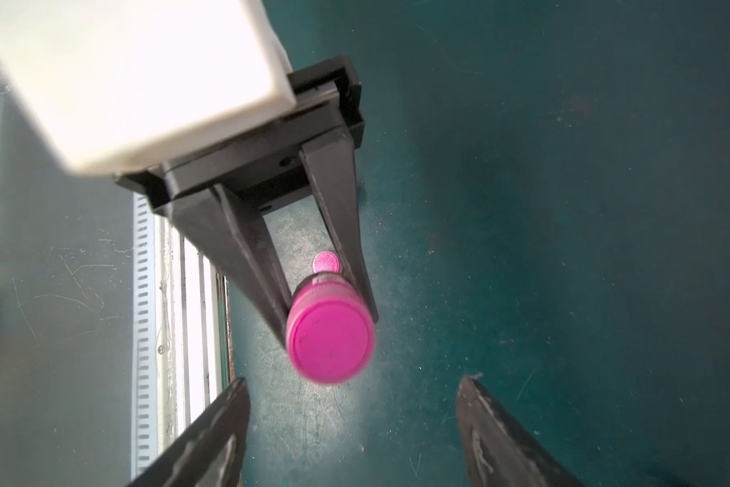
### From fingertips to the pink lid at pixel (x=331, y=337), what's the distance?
20 mm away.

